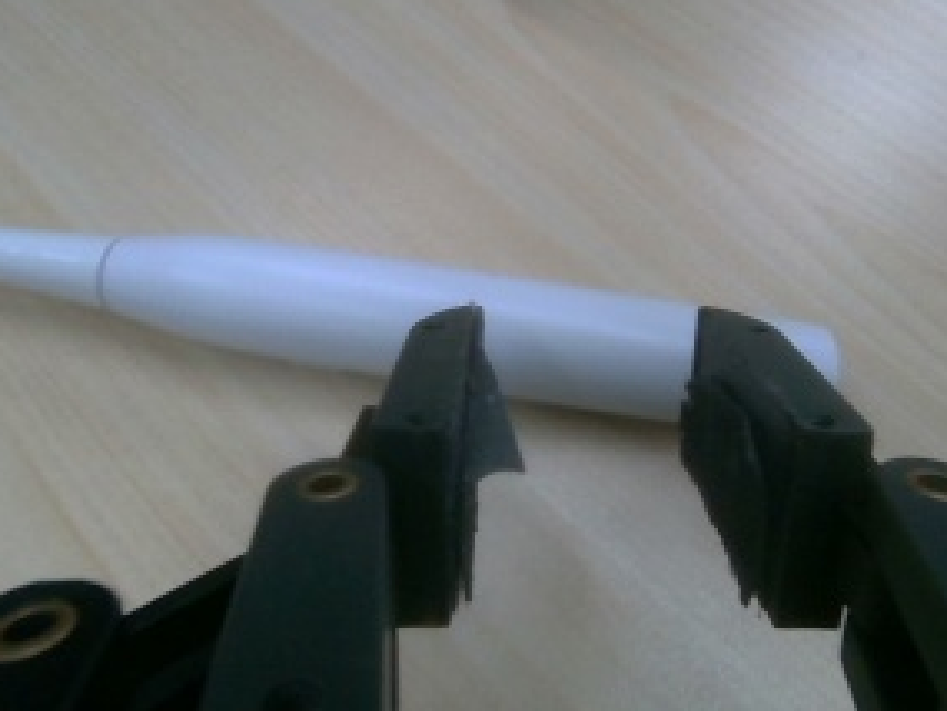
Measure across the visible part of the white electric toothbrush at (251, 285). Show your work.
Physical size ≈ 2.3 cm
Edge pixels: (242, 349), (259, 241)
Size in pixels = √((259 - 242)² + (349 - 241)²) = 109 px
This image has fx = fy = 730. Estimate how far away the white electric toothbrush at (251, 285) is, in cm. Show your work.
Depth = focal length · physical size / size in pixels = 730 · 2.3 / 109 = 15.4 cm
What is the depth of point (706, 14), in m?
0.236
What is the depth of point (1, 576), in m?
0.133
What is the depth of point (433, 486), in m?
0.072
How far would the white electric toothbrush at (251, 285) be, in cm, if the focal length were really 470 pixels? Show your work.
Depth = focal length · physical size / size in pixels = 470 · 2.3 / 109 = 9.9 cm
